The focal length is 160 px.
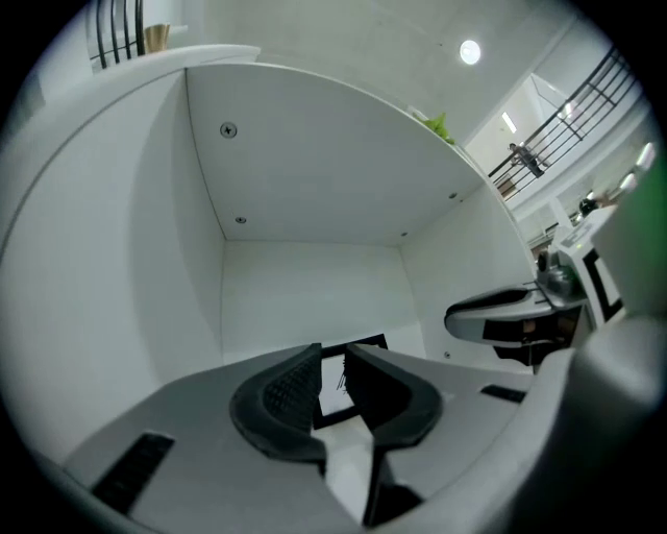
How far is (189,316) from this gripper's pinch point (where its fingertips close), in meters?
0.139

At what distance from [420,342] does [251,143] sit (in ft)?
1.415

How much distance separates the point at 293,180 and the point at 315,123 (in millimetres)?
68

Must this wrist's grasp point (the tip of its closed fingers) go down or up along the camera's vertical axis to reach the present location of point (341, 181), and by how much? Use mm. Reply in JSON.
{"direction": "up", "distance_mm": 155}

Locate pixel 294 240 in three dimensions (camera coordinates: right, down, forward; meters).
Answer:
(-0.069, -0.048, 0.279)

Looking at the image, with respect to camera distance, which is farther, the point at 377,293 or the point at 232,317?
the point at 377,293

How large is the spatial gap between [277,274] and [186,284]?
0.486 ft

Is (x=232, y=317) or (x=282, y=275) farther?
(x=282, y=275)

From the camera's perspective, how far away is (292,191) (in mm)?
177

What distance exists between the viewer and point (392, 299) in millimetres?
313

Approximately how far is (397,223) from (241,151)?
265mm

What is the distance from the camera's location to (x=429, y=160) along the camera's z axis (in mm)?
151

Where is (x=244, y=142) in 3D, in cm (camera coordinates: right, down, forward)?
(-8.0, -11.2, 10.9)

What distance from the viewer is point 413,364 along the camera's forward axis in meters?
0.064

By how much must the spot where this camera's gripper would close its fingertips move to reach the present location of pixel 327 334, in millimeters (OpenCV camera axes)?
(-16, 57, 135)

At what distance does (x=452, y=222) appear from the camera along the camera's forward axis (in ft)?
0.817

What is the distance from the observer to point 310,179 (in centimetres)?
16.6

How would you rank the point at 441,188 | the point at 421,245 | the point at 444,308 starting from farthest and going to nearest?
the point at 421,245
the point at 444,308
the point at 441,188

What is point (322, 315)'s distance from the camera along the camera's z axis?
0.254m

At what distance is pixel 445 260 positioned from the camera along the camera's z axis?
26.8 cm

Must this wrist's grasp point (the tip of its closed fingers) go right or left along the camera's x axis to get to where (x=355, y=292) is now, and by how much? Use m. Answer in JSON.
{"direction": "right", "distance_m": 0.035}

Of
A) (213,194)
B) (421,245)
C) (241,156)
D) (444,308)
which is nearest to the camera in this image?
(241,156)

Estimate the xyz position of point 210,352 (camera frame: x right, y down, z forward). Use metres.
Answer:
(-0.143, 0.100, 0.143)

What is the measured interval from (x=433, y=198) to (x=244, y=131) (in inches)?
10.53

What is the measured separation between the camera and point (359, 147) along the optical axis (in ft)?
0.443

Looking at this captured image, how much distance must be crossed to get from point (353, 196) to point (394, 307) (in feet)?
0.759

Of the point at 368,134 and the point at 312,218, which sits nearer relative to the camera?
the point at 368,134
